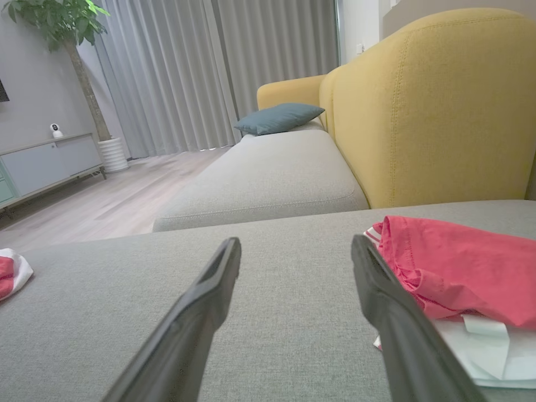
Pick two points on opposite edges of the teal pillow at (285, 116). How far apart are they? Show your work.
Actual size ≈ 52.5 cm
Opposite edges: (241, 130), (318, 107)
Size in the image = sqrt((318 - 241)^2 + (130 - 107)^2) = 80 px
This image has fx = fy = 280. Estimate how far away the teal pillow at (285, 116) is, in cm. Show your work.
Depth = focal length * actual size / size in the image = 280 * 52.5 / 80 = 183.8 cm
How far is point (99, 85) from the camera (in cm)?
337.4
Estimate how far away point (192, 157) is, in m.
3.396
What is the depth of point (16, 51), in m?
2.334
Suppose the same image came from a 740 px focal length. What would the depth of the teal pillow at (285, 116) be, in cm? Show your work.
Depth = focal length * actual size / size in the image = 740 * 52.5 / 80 = 485.6 cm
